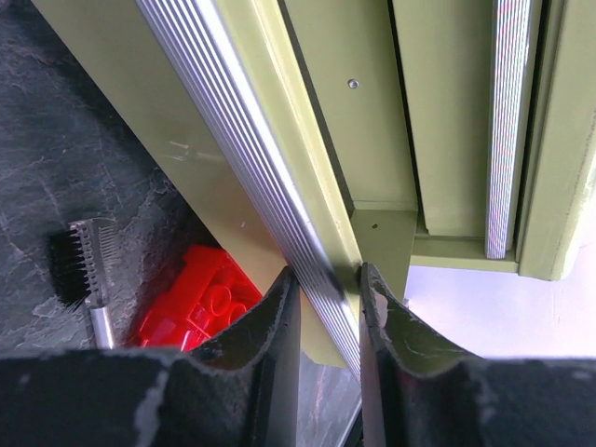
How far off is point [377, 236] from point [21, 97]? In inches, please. 9.1
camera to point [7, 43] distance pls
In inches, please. 4.7
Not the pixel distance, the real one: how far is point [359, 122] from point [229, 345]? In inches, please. 8.3
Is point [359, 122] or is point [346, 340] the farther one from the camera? point [359, 122]
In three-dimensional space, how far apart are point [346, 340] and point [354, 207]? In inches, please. 6.9
